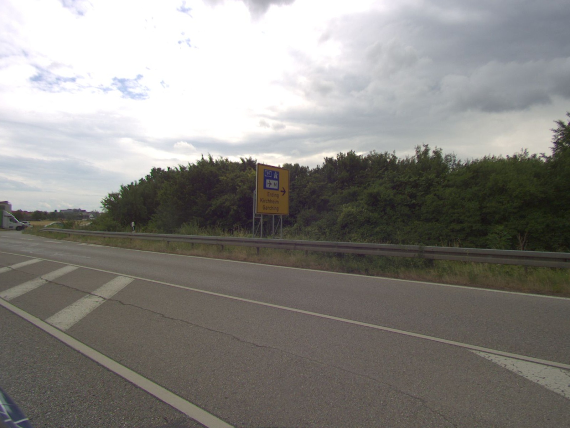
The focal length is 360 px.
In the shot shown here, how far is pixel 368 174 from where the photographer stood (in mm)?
24594

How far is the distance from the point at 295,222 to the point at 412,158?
9.02 meters

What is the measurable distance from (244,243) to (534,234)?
12548mm

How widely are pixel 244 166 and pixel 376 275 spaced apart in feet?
81.5

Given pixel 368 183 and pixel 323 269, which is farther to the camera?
pixel 368 183

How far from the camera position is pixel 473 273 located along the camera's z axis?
8.12 m

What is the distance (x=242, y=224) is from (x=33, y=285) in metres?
17.8

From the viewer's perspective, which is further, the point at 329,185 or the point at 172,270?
the point at 329,185

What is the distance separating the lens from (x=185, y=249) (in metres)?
15.4

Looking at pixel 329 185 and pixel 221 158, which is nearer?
pixel 329 185

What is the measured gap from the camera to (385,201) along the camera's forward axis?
20.4 m

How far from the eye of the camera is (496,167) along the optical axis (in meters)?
17.7

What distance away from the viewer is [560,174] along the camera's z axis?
16810 millimetres

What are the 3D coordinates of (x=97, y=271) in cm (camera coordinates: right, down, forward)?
(-538, 161, 1006)

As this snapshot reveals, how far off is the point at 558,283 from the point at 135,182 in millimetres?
48164

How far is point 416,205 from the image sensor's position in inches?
788

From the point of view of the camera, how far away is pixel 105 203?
115 ft

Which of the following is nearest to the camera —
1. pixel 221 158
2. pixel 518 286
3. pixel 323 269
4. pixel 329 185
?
pixel 518 286

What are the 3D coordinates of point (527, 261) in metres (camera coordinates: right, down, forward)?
(5.07, 0.97, 7.61)

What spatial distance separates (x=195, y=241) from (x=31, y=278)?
259 inches

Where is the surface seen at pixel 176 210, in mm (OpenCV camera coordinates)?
(-8177, -284, 26511)

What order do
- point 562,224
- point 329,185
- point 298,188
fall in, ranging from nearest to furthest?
point 562,224, point 329,185, point 298,188

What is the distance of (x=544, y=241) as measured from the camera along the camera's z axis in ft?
51.9
